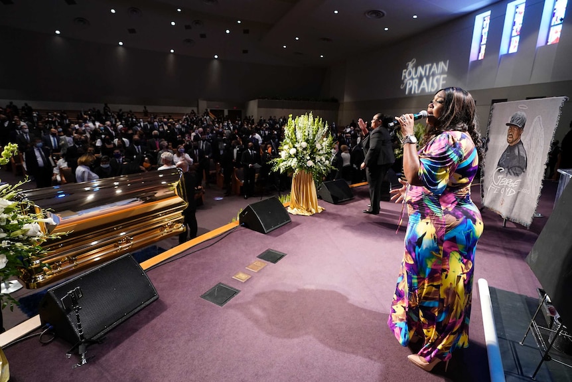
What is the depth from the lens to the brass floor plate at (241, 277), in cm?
297.4
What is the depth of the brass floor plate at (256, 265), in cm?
319.1
